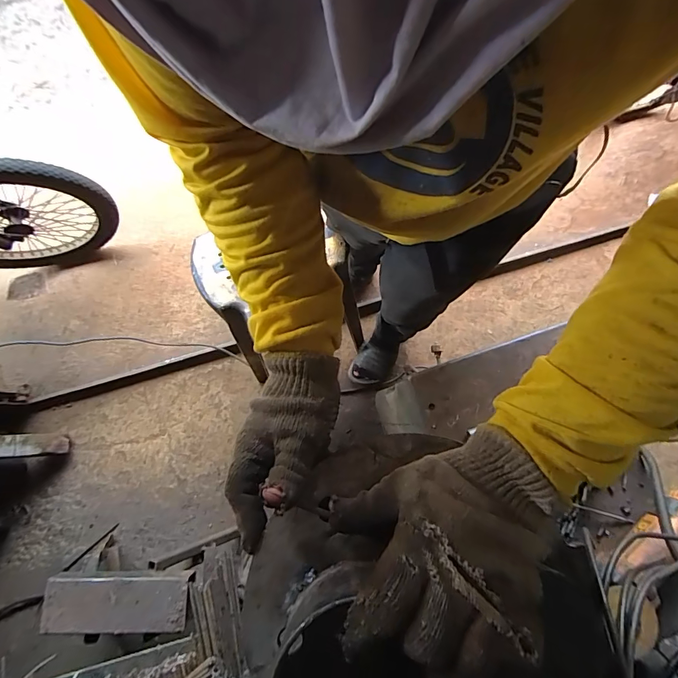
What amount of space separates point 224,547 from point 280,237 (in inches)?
37.67

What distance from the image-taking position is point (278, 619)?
0.939 feet

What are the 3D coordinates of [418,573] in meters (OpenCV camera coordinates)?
(0.043, 0.127, 0.214)

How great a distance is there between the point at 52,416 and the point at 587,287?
65.05 inches

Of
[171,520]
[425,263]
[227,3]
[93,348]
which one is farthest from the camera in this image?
[93,348]

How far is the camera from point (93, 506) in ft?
3.574

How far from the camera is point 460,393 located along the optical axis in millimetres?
651

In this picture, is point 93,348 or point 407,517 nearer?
point 407,517

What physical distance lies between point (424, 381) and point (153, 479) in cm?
87.1

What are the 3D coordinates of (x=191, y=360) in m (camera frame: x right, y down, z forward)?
(-0.436, 0.063, 1.169)

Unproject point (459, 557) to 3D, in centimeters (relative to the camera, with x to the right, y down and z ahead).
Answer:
(6.7, 12.1, 22.0)

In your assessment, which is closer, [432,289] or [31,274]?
[432,289]

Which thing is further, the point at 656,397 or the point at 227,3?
the point at 656,397

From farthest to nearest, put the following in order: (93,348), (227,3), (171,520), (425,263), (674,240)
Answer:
(93,348) → (171,520) → (425,263) → (674,240) → (227,3)

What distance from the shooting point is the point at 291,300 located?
1.046ft

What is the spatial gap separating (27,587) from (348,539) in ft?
4.061

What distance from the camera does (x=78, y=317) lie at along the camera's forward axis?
1242 millimetres

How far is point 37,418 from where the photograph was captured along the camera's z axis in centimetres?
111.6

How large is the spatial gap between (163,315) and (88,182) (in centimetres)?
40.6

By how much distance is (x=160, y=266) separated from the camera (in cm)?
129.9

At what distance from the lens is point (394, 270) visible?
0.653 meters

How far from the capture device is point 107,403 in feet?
3.770

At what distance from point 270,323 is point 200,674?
2.074 feet
